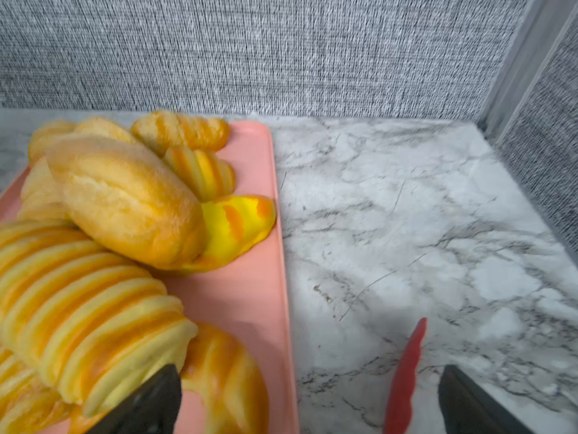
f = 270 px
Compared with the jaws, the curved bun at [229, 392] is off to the left.
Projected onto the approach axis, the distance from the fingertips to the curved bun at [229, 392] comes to 3.3 centimetres.
